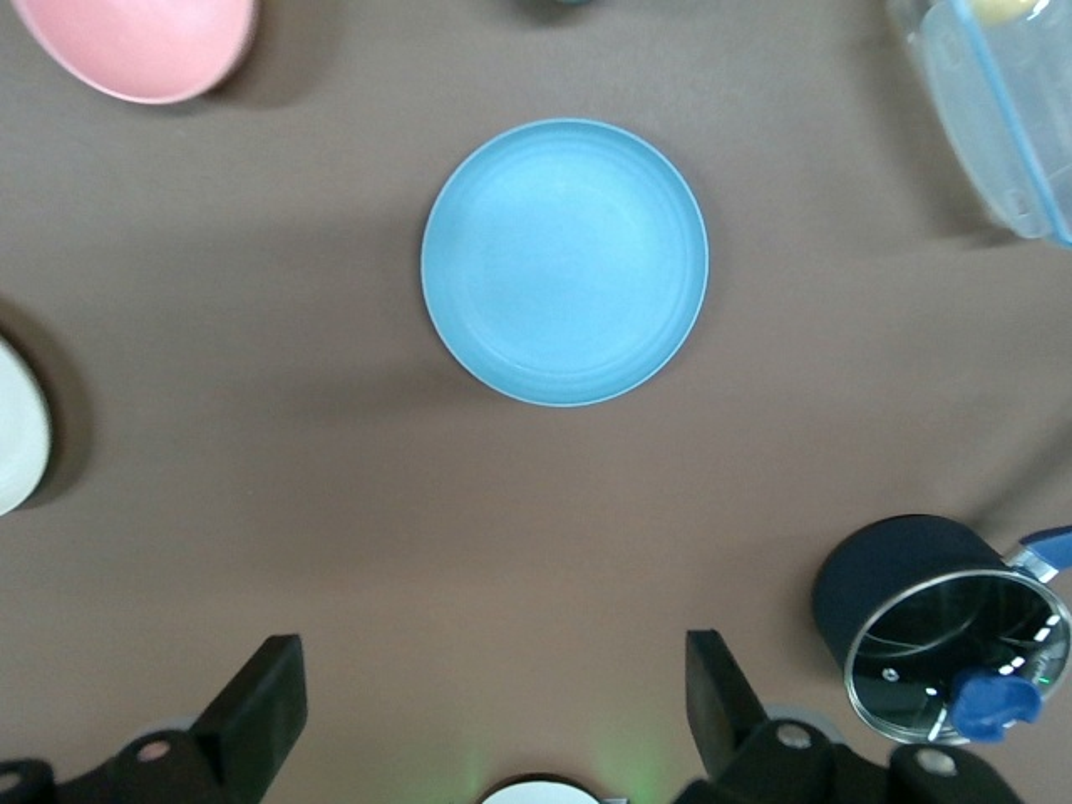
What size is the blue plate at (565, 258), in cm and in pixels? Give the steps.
Actual size ≈ 20.8 cm
Edges: (421, 262), (709, 262)
Size in the image = 709 - 421 = 288 px
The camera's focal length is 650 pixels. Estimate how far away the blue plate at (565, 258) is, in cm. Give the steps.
Distance = focal length × actual size / size in the image = 650 × 20.8 / 288 = 46.9 cm
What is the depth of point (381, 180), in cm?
45.4
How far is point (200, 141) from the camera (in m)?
0.44
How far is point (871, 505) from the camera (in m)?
0.55
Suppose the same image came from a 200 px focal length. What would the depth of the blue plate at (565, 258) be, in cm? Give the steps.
Distance = focal length × actual size / size in the image = 200 × 20.8 / 288 = 14.4 cm
